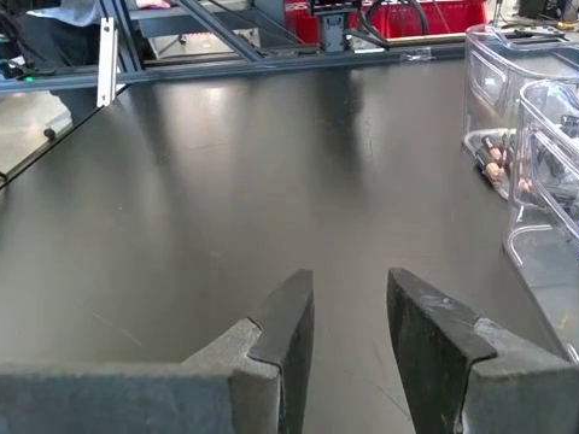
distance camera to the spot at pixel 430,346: 7.5 cm.
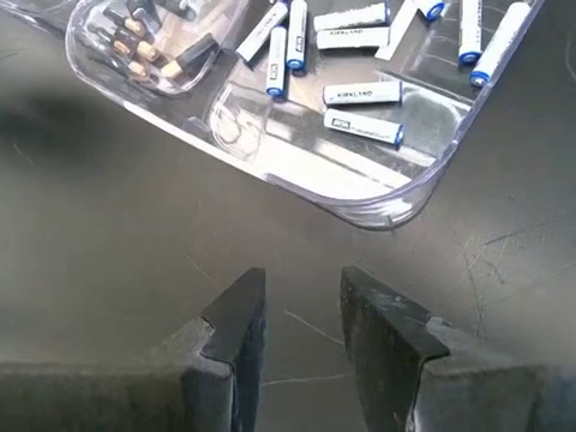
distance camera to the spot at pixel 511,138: 20.5 cm.
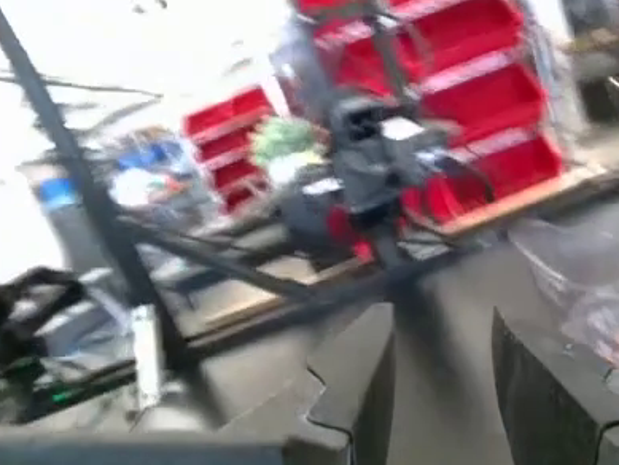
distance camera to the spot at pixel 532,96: 195.2 cm.
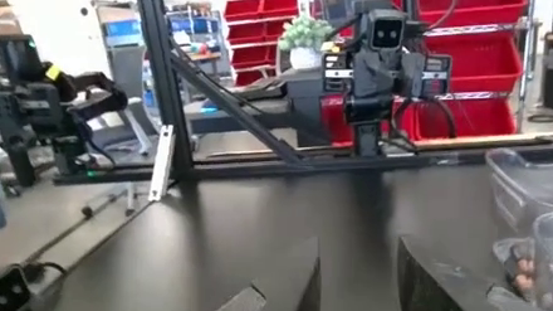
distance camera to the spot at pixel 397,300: 36.8 cm.
